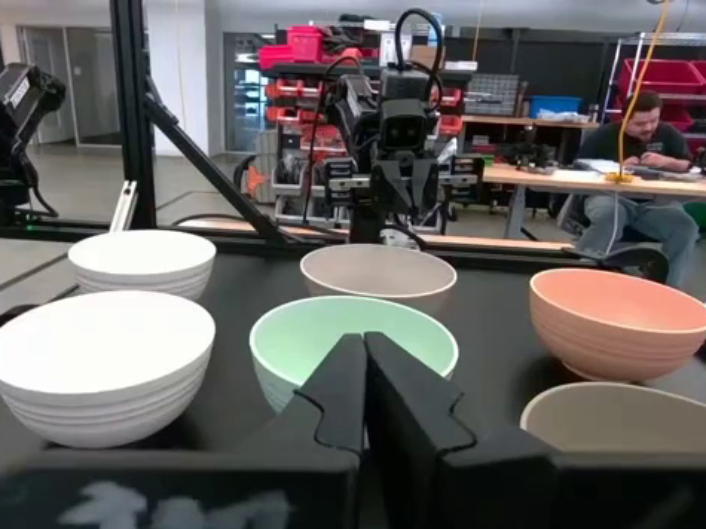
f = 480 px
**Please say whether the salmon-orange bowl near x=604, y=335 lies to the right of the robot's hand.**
Yes

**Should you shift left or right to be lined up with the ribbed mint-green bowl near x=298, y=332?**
Left

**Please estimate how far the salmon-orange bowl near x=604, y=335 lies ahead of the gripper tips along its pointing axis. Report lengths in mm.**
About 262 mm

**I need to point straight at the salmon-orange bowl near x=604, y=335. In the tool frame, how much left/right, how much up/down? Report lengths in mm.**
232 mm to the right, then 136 mm down

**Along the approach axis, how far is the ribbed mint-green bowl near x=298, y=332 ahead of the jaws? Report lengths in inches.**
About 10.0 in

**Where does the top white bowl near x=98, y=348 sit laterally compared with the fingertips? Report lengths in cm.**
18.8 cm to the left

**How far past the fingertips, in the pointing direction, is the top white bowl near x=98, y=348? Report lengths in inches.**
About 9.9 in

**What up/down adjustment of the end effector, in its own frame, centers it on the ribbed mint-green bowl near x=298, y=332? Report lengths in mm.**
129 mm down

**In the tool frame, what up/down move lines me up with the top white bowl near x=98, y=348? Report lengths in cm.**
14.3 cm down

